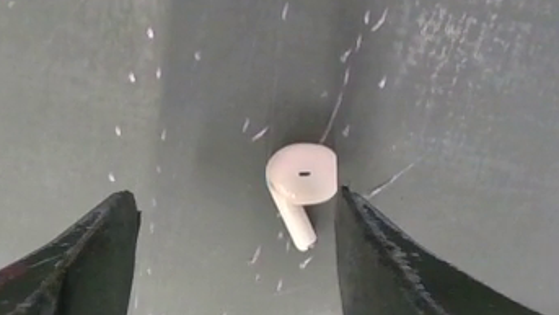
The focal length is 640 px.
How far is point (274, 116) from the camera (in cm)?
16.2
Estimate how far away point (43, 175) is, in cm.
17.5
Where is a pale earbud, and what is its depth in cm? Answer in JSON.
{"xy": [302, 170], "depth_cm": 15.8}
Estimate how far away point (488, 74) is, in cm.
15.3
